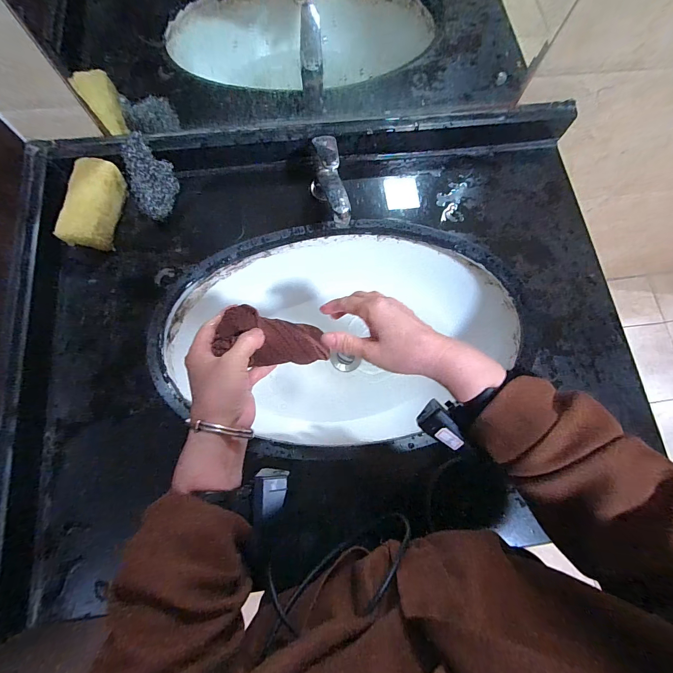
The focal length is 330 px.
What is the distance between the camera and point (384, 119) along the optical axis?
1.552 feet

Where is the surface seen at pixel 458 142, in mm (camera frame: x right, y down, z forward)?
(184, -295, 502)

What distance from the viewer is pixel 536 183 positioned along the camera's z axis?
50.5cm

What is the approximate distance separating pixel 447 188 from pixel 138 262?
46.9cm

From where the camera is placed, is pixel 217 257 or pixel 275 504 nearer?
pixel 275 504

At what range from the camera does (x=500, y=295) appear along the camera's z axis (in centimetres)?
51.7

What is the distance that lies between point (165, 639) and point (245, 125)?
0.552m

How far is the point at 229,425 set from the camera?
285mm

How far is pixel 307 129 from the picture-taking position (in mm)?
468

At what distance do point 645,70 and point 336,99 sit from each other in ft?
1.382

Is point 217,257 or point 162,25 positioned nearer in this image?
point 217,257

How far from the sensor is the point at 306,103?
0.442m

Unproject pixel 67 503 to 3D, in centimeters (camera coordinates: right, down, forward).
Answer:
(-32.7, 20.2, 40.1)

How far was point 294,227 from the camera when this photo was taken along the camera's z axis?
488 mm

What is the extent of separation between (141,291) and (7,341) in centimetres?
14.9

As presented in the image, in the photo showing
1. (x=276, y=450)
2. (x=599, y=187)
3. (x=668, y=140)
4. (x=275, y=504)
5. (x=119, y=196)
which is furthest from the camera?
(x=599, y=187)

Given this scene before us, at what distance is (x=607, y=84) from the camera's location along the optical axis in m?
0.462

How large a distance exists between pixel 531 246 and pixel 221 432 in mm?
483

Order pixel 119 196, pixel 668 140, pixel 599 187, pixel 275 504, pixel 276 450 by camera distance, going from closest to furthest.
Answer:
pixel 275 504 → pixel 276 450 → pixel 119 196 → pixel 668 140 → pixel 599 187

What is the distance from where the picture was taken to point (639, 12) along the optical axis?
0.379 m

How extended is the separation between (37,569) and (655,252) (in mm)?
1535

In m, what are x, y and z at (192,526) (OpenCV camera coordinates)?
(-0.111, 0.146, 0.255)

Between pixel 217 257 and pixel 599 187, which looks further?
pixel 599 187
